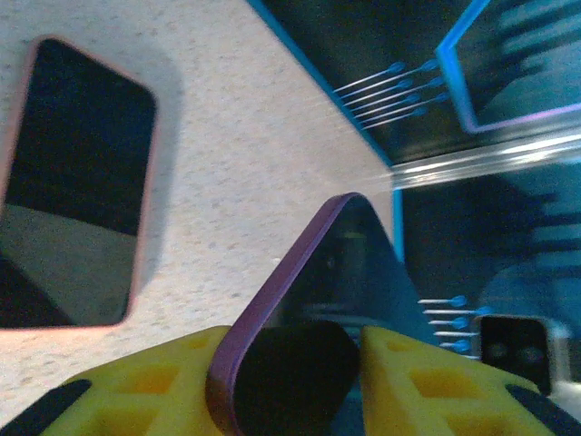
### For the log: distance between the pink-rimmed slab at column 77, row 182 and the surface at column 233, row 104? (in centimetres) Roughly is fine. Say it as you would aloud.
seventeen centimetres

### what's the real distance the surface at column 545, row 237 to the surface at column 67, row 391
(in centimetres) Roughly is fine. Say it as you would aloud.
sixty-eight centimetres

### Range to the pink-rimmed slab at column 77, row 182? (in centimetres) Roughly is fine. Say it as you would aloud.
eighteen centimetres

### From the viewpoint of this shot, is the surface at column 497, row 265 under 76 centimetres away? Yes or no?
yes

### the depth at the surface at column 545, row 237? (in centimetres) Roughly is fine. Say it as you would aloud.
fifty-seven centimetres

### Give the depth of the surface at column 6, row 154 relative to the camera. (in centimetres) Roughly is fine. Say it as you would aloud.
sixteen centimetres

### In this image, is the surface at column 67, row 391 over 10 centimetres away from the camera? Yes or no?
no

